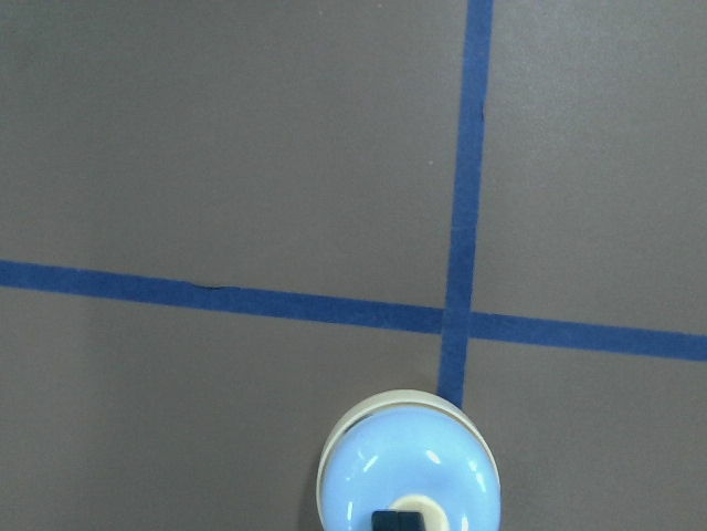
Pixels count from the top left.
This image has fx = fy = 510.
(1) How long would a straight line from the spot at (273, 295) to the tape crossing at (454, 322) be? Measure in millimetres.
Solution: about 70 mm
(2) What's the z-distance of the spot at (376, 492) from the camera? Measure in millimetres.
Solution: about 165 mm
